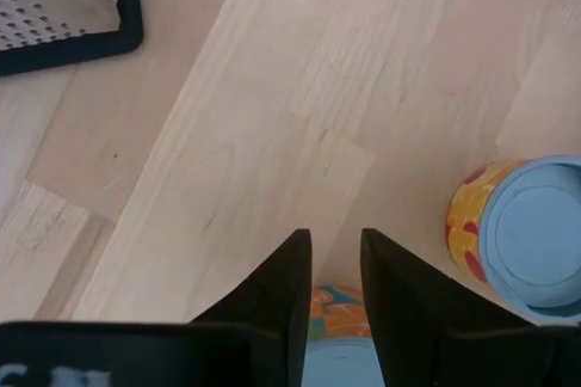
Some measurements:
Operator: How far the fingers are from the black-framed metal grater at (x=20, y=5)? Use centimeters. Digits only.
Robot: 13.4
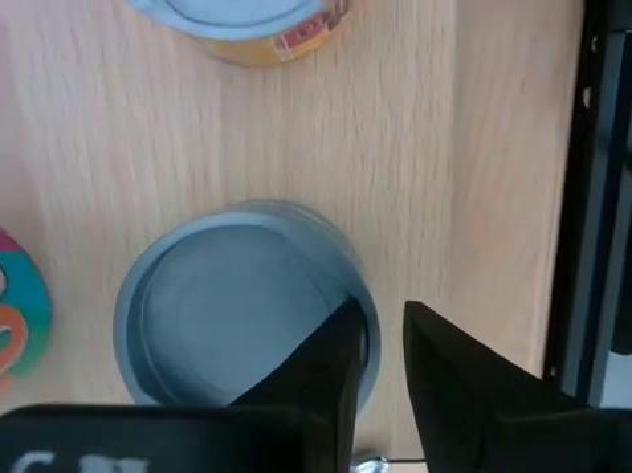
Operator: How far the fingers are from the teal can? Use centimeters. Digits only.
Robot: 4.0
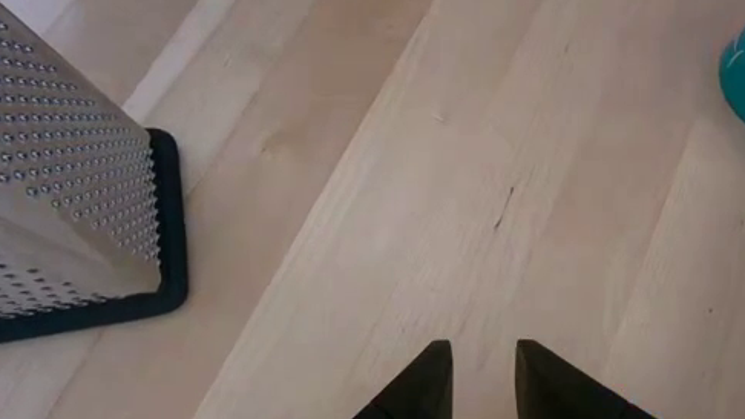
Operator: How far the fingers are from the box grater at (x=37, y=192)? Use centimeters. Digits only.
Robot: 12.0
